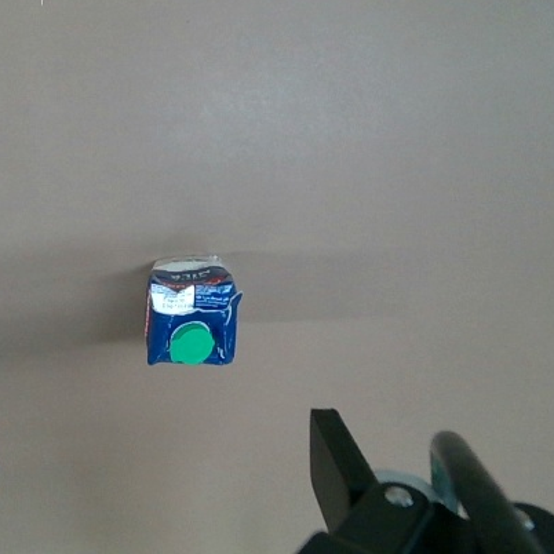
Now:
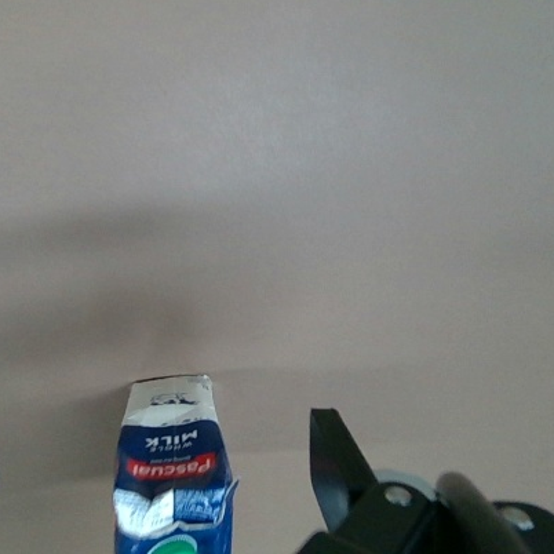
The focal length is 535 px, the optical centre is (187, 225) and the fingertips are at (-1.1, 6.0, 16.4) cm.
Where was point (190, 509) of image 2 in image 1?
[206, 299]
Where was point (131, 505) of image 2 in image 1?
[163, 293]
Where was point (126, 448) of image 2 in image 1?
[156, 276]
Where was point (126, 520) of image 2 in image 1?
[159, 304]
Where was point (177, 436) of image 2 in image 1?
[194, 273]
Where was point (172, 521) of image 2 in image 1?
[192, 307]
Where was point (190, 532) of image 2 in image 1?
[206, 315]
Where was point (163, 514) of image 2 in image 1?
[186, 301]
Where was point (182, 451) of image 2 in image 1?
[199, 279]
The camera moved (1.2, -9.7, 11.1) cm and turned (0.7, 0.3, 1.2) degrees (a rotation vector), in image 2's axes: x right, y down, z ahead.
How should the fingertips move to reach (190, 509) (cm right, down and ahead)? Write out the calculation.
Match in image 1: (206, 299)
Lens distortion: small
Corrected for the turn = (206, 299) rotated by (-0.7, -0.3, -1.2) degrees = (205, 305)
Shift in y = 305 - 509 = -204 px
Pixels from centre = 305 - 225 = 80 px
Depth = (focal length × move down - pixels from centre × move ahead) / shift = (535 × (-9.7) - 80 × 11.1) / (-204) = (-5189.5 - 888) / (-204) = -6077.5 / (-204) = 29.8 cm
Right of the camera ≈ 0.2 cm
Down from the camera ≈ 16.0 cm
From the fingertips = (right, down, depth) - fingertips = (0.2, 16.0, 29.8) - (-1.1, 6.0, 16.4) = (1.3, 10.0, 13.4) cm
Between the fingers? no
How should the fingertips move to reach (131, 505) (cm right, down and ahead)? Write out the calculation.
Match in image 1: (163, 293)
Lens distortion: small
Corrected for the turn = (163, 293) rotated by (-0.7, -0.3, -1.2) degrees = (162, 300)
Shift in y = 300 - 505 = -205 px
Pixels from centre = 300 - 225 = 75 px
Depth = (focal length × move down - pixels from centre × move ahead) / shift = (535 × (-9.7) - 75 × 11.1) / (-205) = (-5189.5 - 832.5) / (-205) = -6022 / (-205) = 29.4 cm
Right of the camera = (x - centre x) × depth / focal length = (131 - 187) × 29.4 / 535 = -3.1 cm
Down from the camera = (y - centre y) × depth / focal length = (505 - 225) × 29.4 / 535 = 15.4 cm
From the fingertips = (right, down, depth) - fingertips = (-3.1, 15.4, 29.4) - (-1.1, 6.0, 16.4) = (-2.0, 9.4, 13.0) cm
Between the fingers? no
